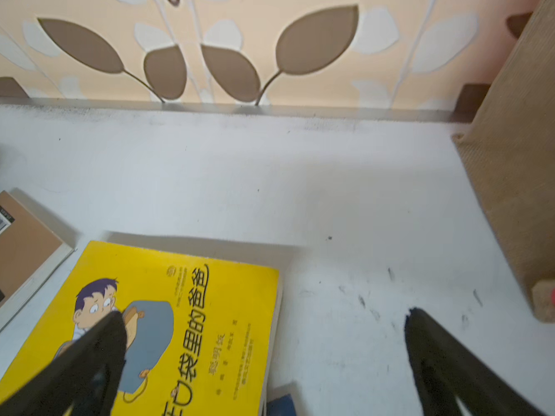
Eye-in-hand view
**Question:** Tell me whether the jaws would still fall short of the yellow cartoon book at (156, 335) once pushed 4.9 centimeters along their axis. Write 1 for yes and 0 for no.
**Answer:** 1

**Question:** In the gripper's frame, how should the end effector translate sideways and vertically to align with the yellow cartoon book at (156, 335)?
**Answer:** Left 8.9 centimeters and down 13.5 centimeters

